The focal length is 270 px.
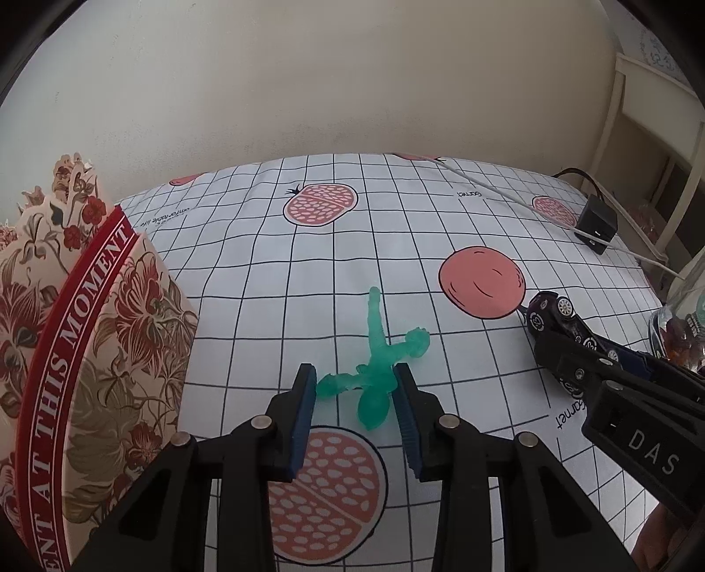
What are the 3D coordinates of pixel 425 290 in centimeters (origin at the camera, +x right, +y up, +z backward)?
(4.6, 0.8, -16.2)

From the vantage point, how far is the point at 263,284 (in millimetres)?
167

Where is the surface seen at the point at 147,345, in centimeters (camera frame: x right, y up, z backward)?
(-9.2, -1.9, -9.5)

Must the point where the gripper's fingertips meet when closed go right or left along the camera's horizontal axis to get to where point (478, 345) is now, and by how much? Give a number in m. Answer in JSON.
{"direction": "right", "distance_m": 0.071}

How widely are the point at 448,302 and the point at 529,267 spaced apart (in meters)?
0.09

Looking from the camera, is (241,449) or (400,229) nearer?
(241,449)

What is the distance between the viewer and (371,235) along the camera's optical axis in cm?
19.3

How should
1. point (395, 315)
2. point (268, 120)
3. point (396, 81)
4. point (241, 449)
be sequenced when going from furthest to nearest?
point (268, 120) > point (396, 81) > point (395, 315) > point (241, 449)

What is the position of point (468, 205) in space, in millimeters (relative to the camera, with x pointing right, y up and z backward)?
(107, 89, -220)

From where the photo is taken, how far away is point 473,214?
21.2 centimetres

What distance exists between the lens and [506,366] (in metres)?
0.13

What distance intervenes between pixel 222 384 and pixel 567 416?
0.19 metres

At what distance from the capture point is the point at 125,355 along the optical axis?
0.08 m

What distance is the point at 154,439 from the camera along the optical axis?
86mm

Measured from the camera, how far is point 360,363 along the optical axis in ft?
0.44

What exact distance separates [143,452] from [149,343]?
50 millimetres

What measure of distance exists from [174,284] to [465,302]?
16.9cm

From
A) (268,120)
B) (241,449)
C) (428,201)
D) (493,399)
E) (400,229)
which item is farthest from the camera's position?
(268,120)

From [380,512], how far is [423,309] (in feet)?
0.37

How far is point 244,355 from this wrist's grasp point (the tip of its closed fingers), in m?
0.06

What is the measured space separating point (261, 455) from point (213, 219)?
0.21m

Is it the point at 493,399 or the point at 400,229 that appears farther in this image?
the point at 400,229

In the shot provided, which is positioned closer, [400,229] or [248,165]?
[400,229]

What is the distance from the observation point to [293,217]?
0.687ft

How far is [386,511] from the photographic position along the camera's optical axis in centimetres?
9.0

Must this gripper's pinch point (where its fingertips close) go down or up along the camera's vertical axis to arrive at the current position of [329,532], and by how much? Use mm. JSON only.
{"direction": "down", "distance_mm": 64}

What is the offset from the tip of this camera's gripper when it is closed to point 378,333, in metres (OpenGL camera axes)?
(0.014, 0.019, -0.004)
